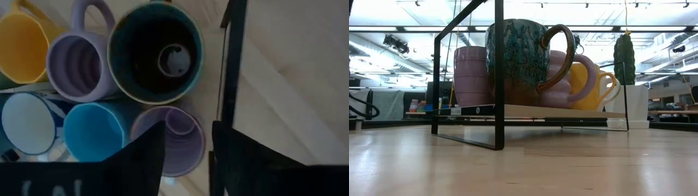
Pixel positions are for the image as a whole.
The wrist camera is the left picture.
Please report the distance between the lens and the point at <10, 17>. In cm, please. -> 21.6
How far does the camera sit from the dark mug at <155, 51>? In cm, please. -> 27.1
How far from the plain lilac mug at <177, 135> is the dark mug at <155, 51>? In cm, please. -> 13.1
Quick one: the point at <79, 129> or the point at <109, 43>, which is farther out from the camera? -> point at <79, 129>
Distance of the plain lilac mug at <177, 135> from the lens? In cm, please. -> 25.6
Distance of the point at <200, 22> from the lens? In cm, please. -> 30.1
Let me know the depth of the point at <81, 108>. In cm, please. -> 21.9
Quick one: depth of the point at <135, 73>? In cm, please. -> 22.6
